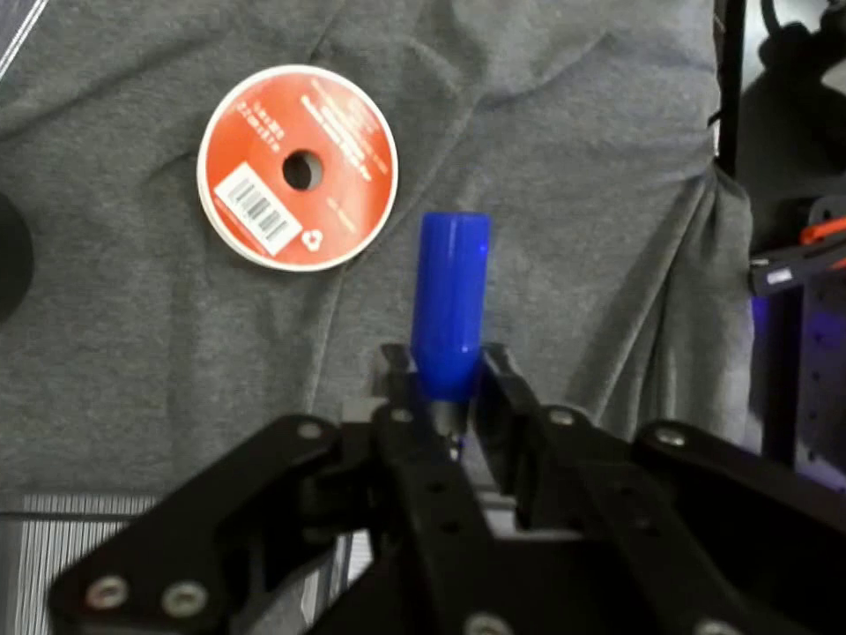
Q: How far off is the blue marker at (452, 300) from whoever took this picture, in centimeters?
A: Maybe 16.1 cm.
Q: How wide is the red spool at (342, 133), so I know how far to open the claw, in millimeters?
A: About 101 mm, judging by the image.
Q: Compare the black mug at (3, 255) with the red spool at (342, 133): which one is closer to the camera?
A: That's the black mug.
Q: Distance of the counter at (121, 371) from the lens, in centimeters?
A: Around 33.3 cm.
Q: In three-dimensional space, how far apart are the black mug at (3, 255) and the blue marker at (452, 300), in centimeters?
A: Around 19.5 cm.
